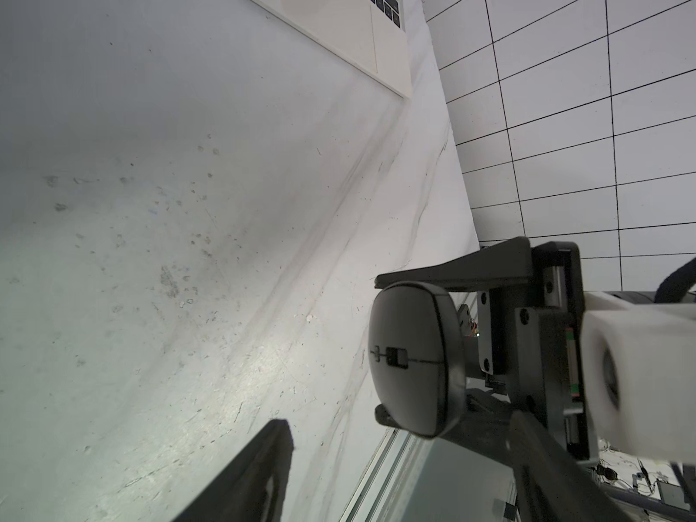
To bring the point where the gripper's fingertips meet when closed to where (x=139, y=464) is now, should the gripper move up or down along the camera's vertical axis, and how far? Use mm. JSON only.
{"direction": "down", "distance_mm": 67}

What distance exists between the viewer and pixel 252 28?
0.856ft

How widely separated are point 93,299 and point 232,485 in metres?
0.168

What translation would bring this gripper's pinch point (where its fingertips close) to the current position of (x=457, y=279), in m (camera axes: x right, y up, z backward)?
(0.044, 0.042, -0.049)

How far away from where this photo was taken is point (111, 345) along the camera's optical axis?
0.623 ft

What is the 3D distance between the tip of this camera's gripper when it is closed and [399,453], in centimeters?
36.1

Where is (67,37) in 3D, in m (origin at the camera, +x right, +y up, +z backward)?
(-0.152, 0.115, -0.181)

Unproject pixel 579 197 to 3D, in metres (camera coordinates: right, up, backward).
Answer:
(0.440, 0.113, -0.504)

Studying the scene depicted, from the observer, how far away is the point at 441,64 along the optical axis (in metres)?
0.555

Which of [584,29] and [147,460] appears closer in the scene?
[147,460]

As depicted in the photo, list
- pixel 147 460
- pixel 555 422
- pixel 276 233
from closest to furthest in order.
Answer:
pixel 555 422 → pixel 147 460 → pixel 276 233

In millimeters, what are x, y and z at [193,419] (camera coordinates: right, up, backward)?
(-106, -104, -220)

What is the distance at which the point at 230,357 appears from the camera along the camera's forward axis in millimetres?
239

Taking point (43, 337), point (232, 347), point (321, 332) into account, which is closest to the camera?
point (43, 337)

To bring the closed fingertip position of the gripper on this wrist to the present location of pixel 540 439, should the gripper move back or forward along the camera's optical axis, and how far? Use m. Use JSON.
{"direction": "back", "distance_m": 0.022}

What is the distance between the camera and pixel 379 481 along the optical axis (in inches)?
14.18

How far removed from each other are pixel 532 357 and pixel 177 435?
226 millimetres

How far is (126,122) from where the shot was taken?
19.8 centimetres

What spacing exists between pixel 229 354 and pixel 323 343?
0.096 m

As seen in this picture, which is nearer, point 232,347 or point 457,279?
point 457,279

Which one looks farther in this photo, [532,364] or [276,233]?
[276,233]

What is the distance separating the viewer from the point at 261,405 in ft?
0.839

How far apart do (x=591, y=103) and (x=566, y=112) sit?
3.7cm

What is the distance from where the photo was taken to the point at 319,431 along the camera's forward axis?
0.982ft

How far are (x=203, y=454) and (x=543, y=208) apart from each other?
64.0 centimetres

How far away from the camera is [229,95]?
24.4 centimetres

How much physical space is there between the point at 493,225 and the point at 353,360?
1.534ft
